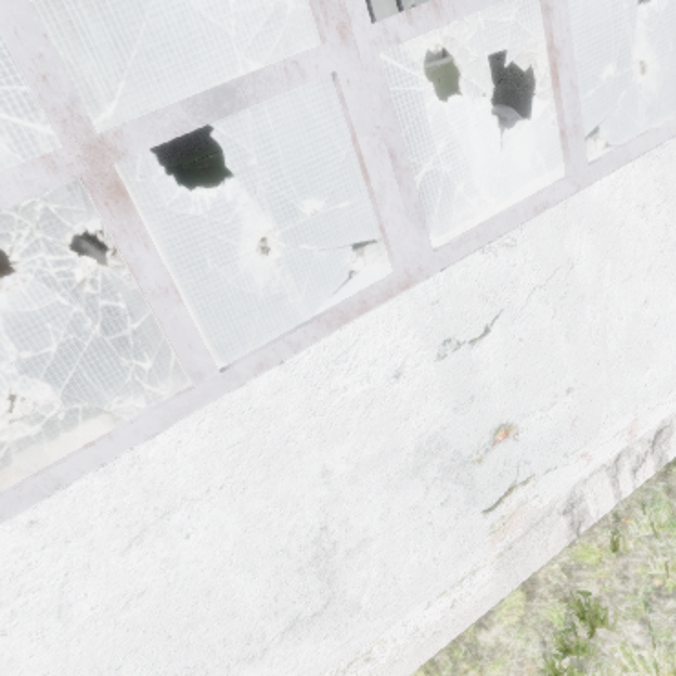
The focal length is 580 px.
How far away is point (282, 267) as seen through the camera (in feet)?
38.9

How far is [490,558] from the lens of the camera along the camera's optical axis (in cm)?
426

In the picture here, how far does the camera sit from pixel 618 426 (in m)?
4.66

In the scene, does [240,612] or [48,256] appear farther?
[48,256]

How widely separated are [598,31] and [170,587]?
12.7 metres

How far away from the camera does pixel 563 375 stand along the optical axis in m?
4.20

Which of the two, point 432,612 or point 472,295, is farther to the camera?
point 432,612

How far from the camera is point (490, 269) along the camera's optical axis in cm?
366

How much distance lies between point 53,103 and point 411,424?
247cm

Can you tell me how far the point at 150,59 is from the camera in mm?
19274

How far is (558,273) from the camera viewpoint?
3.95 metres

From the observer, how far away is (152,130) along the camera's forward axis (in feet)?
8.61

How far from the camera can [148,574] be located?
2.96m

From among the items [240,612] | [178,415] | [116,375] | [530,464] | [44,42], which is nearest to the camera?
[44,42]

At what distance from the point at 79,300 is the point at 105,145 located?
6700 mm

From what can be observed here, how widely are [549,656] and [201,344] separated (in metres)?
3.24

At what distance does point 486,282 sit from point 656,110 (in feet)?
33.0

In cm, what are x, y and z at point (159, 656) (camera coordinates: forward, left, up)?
(308, 100, -178)

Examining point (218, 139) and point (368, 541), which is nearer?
point (368, 541)

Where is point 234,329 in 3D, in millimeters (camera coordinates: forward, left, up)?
(12018, 2112, 112)

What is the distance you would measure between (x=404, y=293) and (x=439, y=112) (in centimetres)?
1056

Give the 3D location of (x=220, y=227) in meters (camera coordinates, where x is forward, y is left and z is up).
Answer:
(14.15, 2.79, 2.53)

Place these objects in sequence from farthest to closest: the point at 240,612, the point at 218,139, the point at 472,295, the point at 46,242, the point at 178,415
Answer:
the point at 218,139 → the point at 46,242 → the point at 472,295 → the point at 240,612 → the point at 178,415
